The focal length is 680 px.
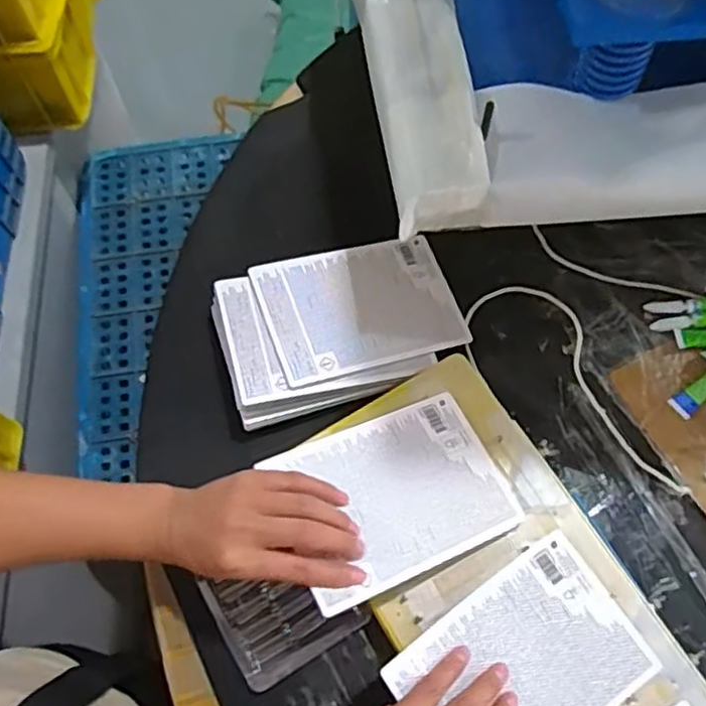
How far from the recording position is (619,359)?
59.4 cm

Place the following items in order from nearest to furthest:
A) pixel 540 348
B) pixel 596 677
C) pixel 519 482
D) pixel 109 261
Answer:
pixel 596 677 → pixel 519 482 → pixel 540 348 → pixel 109 261

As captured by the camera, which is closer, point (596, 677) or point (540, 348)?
point (596, 677)

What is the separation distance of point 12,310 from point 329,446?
1.874 ft

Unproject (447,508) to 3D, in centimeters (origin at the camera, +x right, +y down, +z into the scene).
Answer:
(6.8, 11.2, 48.9)

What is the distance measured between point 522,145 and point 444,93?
2.78 inches

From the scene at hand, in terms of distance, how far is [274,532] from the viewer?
42.2 cm

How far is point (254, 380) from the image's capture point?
21.31 inches

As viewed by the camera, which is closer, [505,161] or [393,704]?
[393,704]

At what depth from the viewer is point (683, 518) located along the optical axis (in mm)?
544

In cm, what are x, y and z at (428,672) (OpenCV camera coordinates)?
(4.9, 20.8, 43.8)

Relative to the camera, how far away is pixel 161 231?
103.7cm

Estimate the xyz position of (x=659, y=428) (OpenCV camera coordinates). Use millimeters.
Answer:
(257, 64, 572)

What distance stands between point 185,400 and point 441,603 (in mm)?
268

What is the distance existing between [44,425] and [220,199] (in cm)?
44.4

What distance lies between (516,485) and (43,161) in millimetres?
776

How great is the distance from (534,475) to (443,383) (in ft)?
0.328

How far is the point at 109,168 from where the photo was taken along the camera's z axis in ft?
3.535

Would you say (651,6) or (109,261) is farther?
(109,261)

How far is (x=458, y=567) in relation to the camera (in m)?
0.496

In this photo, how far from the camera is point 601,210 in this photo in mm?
500

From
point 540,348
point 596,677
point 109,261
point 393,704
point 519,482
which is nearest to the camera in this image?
point 393,704

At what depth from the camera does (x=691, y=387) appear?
0.575 meters
